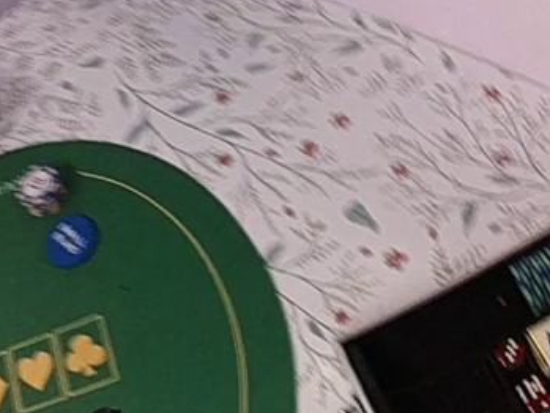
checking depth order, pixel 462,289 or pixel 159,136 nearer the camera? Pixel 462,289 is closest.
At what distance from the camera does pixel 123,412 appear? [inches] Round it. Looks like 14 inches.
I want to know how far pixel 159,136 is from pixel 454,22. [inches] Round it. Close to 12 inches.
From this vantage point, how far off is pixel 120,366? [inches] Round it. It's 15 inches away.
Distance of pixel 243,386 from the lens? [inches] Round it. Maybe 14 inches.
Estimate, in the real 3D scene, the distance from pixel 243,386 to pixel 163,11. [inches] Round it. Best guess: 17 inches.
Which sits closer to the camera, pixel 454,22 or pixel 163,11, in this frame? Pixel 454,22 is in front.
